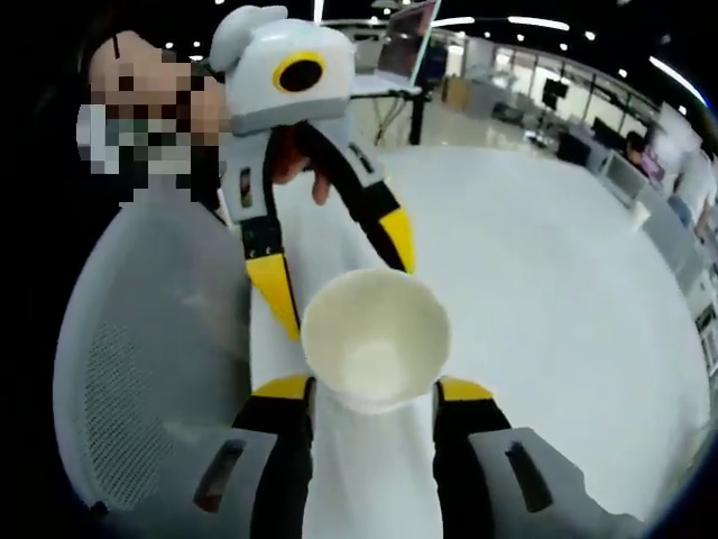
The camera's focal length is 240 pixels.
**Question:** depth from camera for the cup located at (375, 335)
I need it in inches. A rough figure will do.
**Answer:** 6

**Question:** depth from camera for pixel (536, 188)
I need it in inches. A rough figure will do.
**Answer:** 17

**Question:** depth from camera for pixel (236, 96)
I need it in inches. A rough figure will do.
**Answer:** 3

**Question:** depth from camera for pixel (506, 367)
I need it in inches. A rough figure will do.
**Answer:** 8

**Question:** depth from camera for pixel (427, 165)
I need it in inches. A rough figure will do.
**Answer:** 18

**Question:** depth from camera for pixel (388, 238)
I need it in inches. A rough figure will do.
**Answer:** 6

